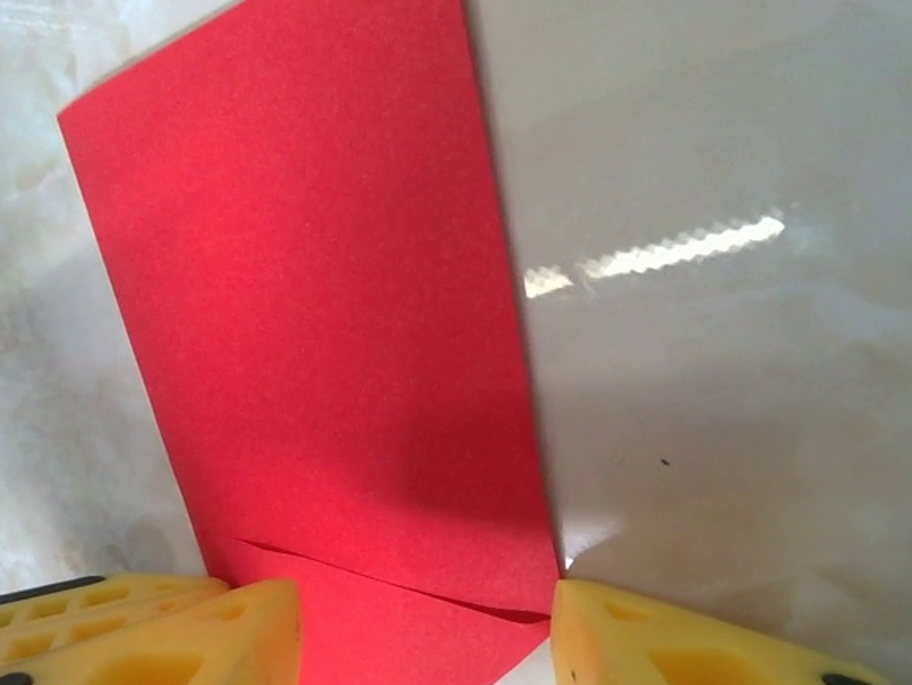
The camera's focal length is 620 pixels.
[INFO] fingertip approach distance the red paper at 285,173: 3.4 centimetres
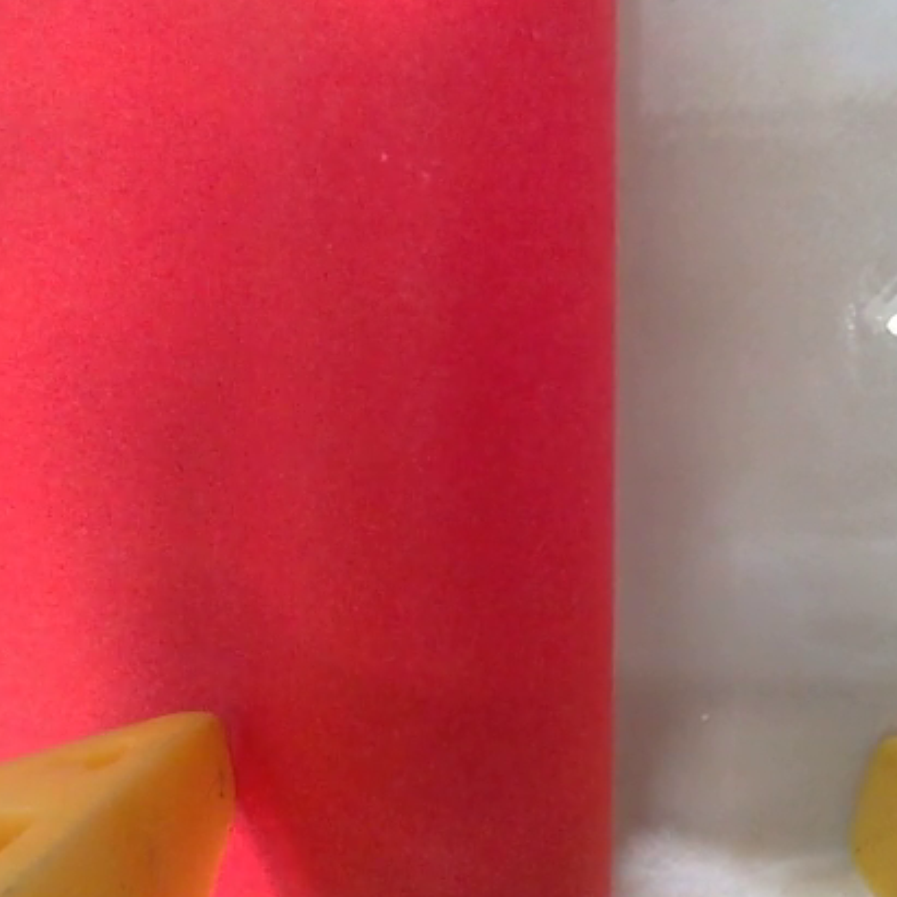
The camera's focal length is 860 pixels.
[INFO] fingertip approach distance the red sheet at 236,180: 0.6 centimetres
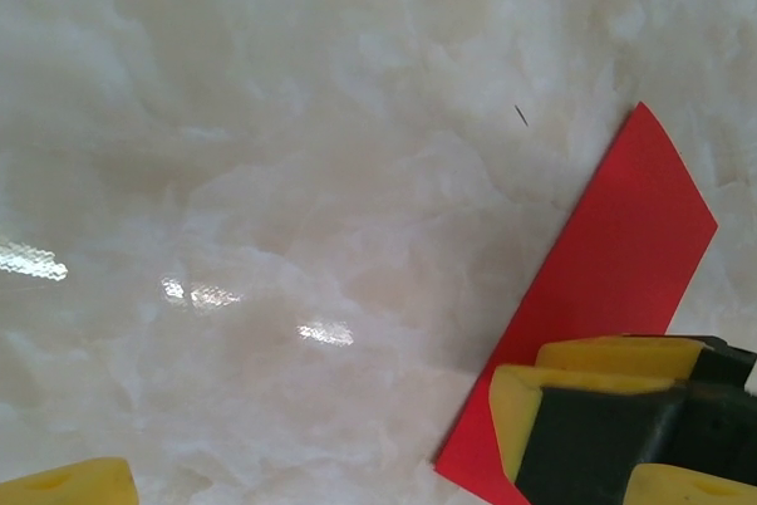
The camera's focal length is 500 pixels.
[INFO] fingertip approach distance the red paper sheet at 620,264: 15.5 centimetres
